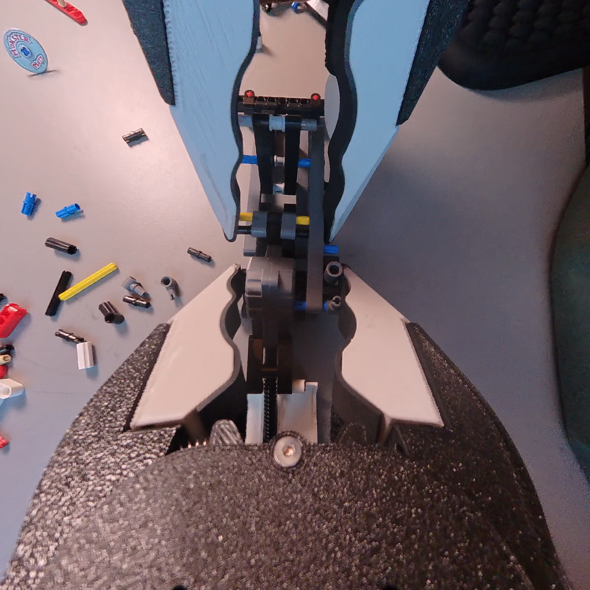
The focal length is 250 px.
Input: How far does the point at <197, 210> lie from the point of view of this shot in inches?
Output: Approx. 7.1 inches
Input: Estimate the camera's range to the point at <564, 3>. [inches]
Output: Approx. 7.7 inches
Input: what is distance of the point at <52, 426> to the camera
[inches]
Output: Approx. 6.0 inches
